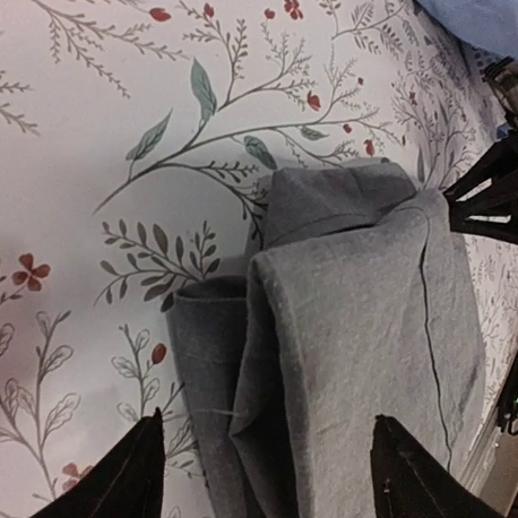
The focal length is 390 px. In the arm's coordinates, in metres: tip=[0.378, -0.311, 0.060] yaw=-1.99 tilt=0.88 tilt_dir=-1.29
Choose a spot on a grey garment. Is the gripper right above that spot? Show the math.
Grey garment: at (304, 354)
Going straight down, the gripper lands at: (164, 385)
Offset right in the image ≈ 0.021 m
Offset up in the image ≈ 0.018 m
Image right, in the arm's axes = (cos(yaw), sin(yaw)) = (cos(-1.99), sin(-1.99)) = (-0.407, -0.913)
Image up, in the arm's axes = (-sin(yaw), cos(yaw)) = (0.913, -0.407)
Move = offset right × image right + offset up × image up = 0.021 × (-0.407, -0.913) + 0.018 × (0.913, -0.407) = (0.008, -0.026) m
Goal = tip + move = (0.378, -0.311) + (0.008, -0.026) = (0.386, -0.337) m
Distance to move = √(0.008² + (-0.026)²) = 0.027 m
Lined up (within 0.02 m)? 0.027 ≥ 0.02, so no
